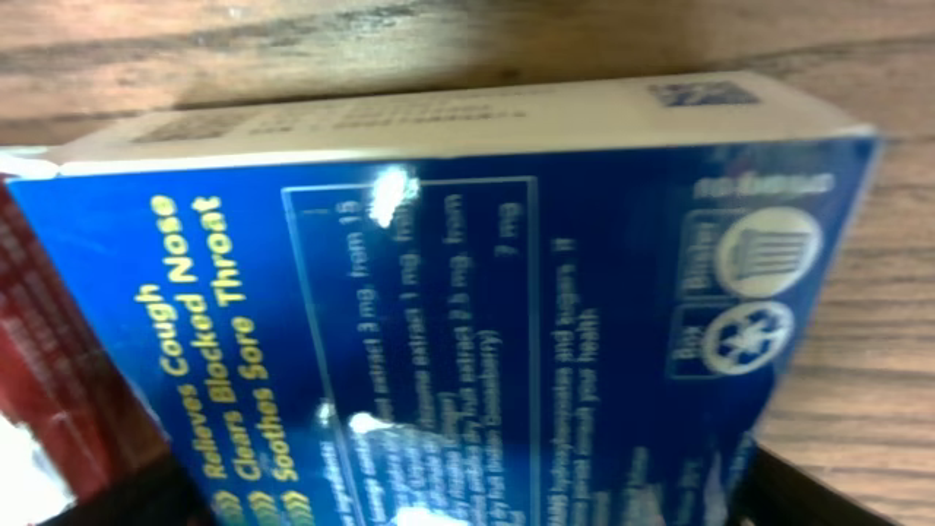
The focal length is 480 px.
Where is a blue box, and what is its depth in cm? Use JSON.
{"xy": [446, 300], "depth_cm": 4.8}
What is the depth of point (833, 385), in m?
0.09
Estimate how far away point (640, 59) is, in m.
0.06
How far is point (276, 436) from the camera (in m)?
0.06
